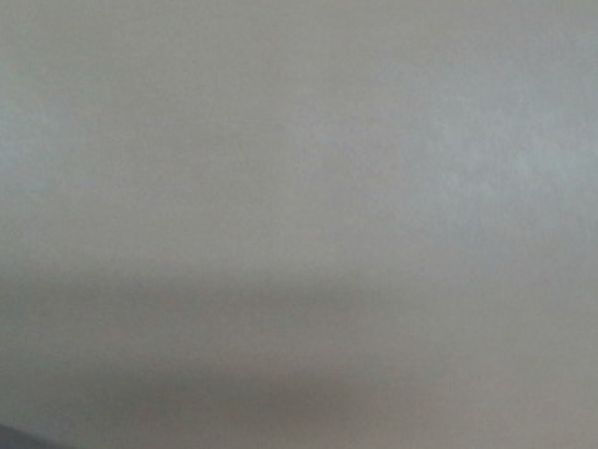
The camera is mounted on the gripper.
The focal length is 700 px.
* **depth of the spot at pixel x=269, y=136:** 0.582 metres
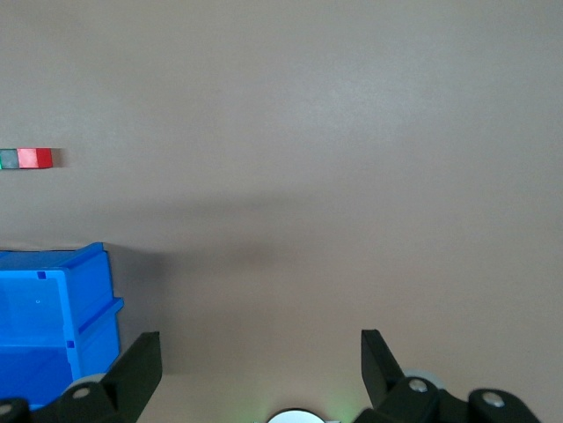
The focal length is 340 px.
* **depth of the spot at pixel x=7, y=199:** 0.648 metres
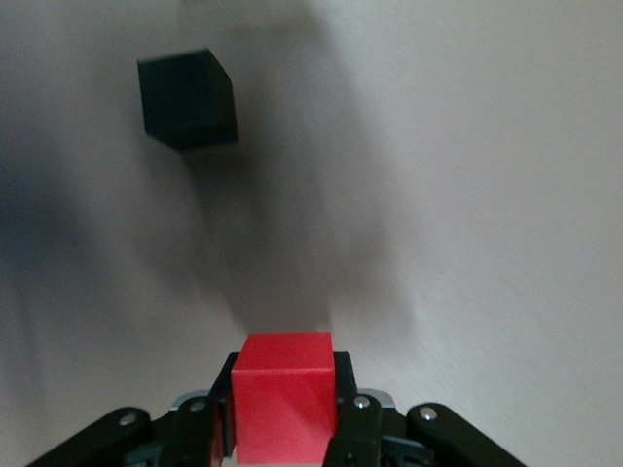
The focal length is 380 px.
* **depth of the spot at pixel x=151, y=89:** 0.153 metres
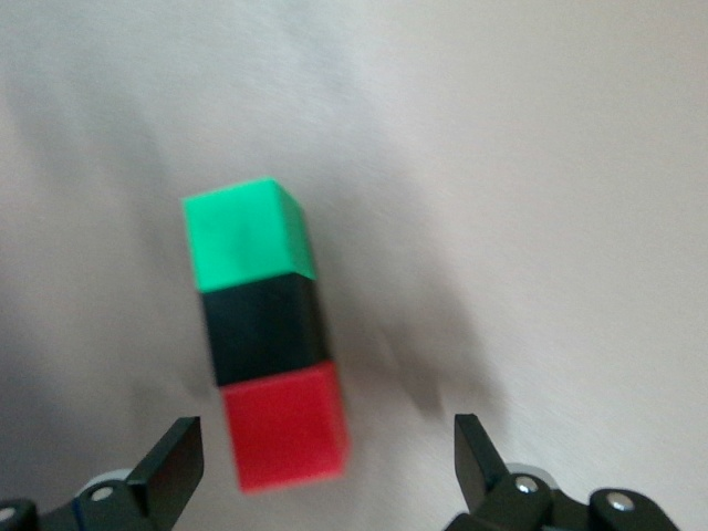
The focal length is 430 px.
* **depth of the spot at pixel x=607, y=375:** 0.161 metres
